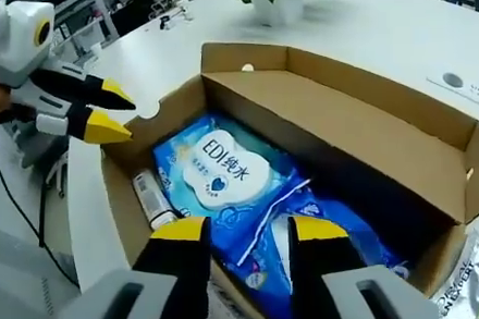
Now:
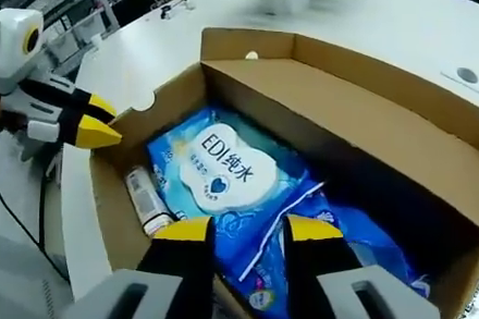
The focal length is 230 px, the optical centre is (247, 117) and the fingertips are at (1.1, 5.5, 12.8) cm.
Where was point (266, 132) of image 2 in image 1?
[260, 137]
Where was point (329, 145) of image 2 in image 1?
[317, 149]
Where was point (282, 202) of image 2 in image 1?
[274, 196]
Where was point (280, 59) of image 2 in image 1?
[274, 70]
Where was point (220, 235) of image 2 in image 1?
[220, 227]
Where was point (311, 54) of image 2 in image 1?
[304, 66]
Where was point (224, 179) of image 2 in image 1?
[223, 178]
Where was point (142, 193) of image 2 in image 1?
[148, 193]
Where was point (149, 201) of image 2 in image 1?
[155, 200]
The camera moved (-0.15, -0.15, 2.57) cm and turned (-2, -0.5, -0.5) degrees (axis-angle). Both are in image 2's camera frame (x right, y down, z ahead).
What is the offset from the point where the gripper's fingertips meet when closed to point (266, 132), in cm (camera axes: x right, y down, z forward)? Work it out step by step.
In image 1: (260, 137)
Lens distortion: small
Corrected for the turn = (260, 137) rotated by (2, 0.5, 0.5) degrees = (262, 129)
Disparity in x = 262 − 266 = -4 px, too small to triangulate
Estimated depth ≈ 20.2 cm
Right of the camera = (x − centre x) × depth / focal length = (266 − 247) × 20.2 / 230 = 1.7 cm
Down from the camera = (y − centre y) × depth / focal length = (132 − 117) × 20.2 / 230 = 1.3 cm
Offset = (right, down, depth) − fingertips = (1.7, 1.3, 20.2) − (1.1, 5.5, 12.8) = (0.6, -4.2, 7.4) cm
Would the fingertips close on that exact spot? no
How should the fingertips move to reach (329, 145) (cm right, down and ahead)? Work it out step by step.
In image 1: (317, 149)
Lens distortion: too large to triangulate
Estimated depth ≈ 13.6 cm
Right of the camera ≈ 5.1 cm
Down from the camera ≈ 1.8 cm
Offset = (right, down, depth) − fingertips = (5.1, 1.8, 13.6) − (1.1, 5.5, 12.8) = (4.0, -3.7, 0.8) cm
Would the fingertips close on that exact spot? no
